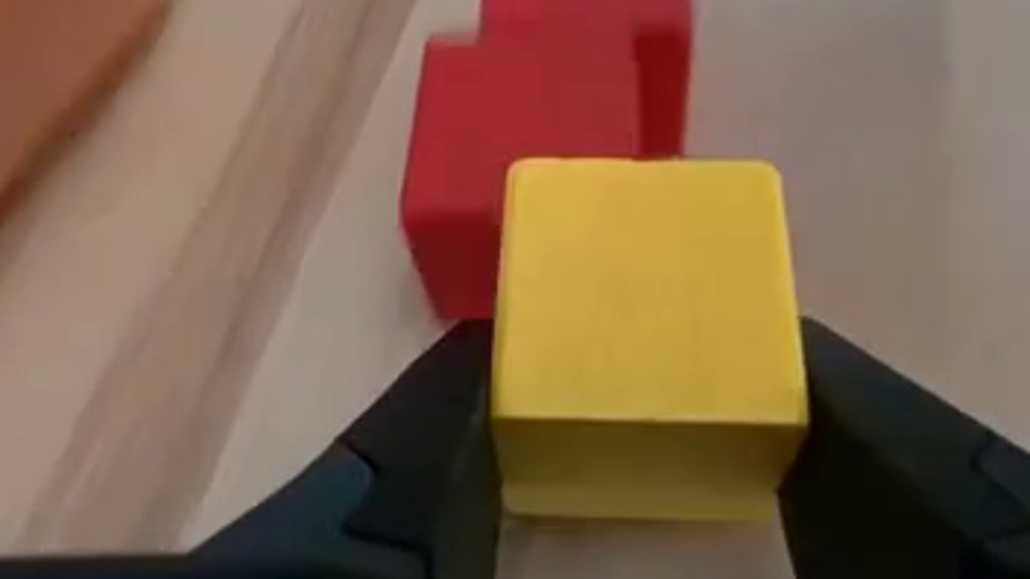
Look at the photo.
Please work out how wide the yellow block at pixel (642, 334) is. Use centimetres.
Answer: 2.9 cm
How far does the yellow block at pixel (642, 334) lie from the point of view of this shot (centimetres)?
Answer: 9.0 cm
